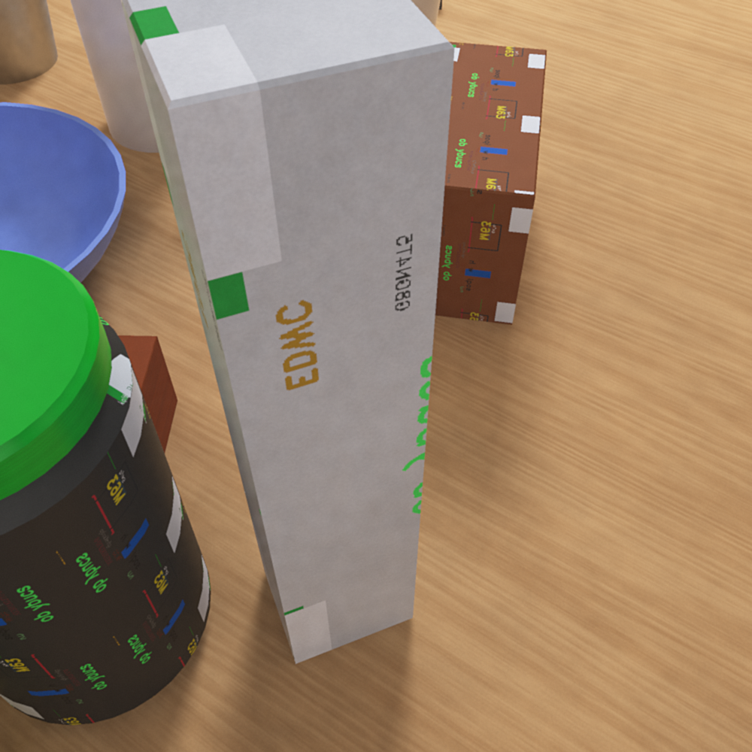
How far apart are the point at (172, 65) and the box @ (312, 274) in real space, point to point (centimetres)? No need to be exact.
approx 4 cm
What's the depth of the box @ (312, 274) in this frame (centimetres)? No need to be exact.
About 15 cm from the camera.
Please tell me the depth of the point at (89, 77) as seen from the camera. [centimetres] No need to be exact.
It's roughly 53 cm from the lens.
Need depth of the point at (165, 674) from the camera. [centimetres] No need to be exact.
Roughly 26 cm from the viewpoint.
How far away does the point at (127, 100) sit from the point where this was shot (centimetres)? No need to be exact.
It's about 45 cm away.
